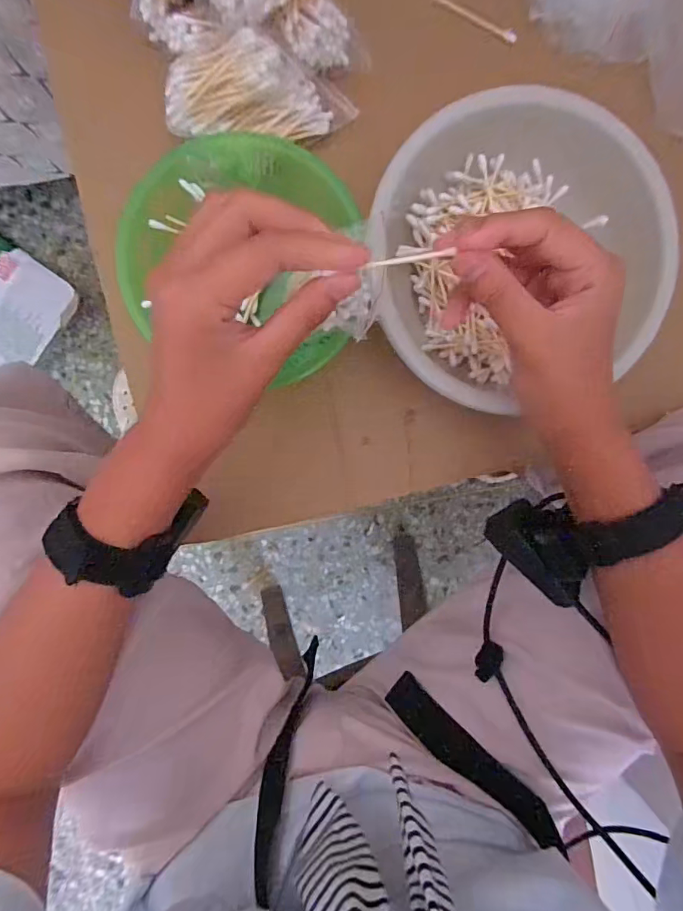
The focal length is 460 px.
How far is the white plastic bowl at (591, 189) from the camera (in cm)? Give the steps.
Edge pixels: (514, 84), (514, 415)
Actual size ~ 22.5 cm
Size in the image = 415 - 84 = 331 px
Distance = focal length * actual size / size in the image = 460 * 22.5 / 331 = 31.3 cm
